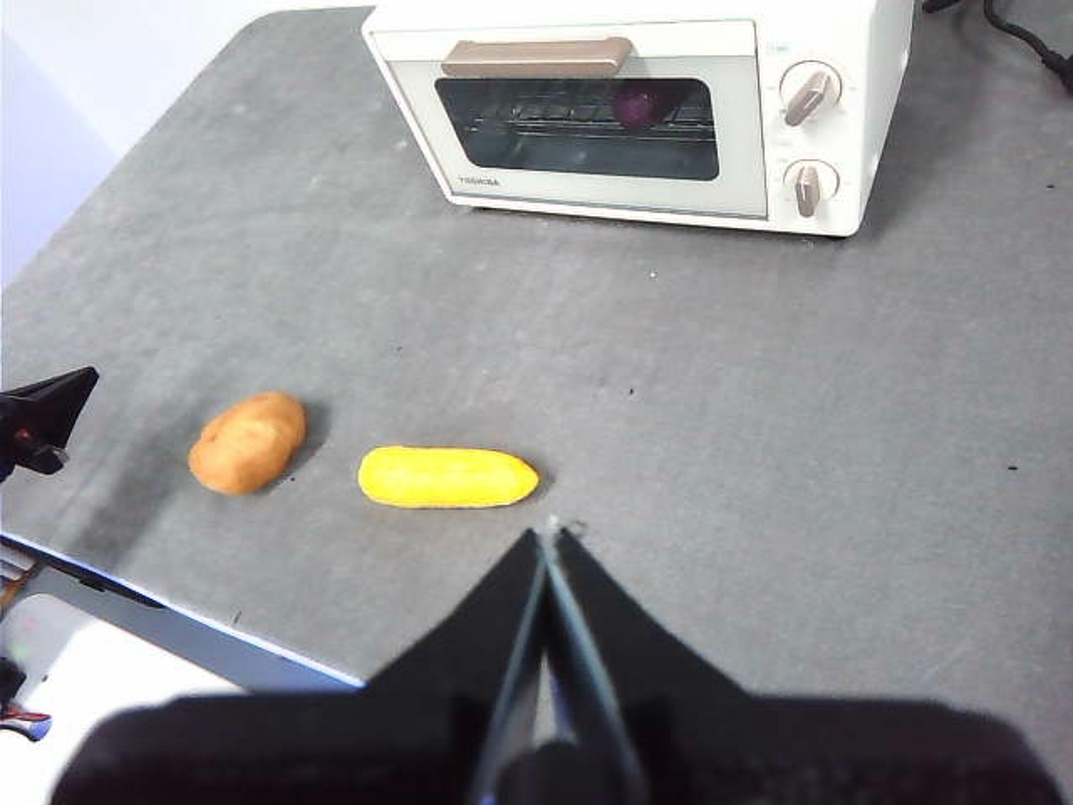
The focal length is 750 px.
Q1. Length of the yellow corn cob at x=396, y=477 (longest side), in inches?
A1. 5.2 inches.

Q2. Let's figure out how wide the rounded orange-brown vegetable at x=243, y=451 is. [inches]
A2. 2.6 inches.

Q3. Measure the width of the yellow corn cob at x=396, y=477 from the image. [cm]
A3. 4.1 centimetres.

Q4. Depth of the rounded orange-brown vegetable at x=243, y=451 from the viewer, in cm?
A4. 57.5 centimetres.

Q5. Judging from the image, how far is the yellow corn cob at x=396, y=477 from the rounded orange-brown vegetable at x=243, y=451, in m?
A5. 0.131 metres.

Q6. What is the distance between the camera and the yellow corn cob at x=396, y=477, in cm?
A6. 53.3 centimetres.

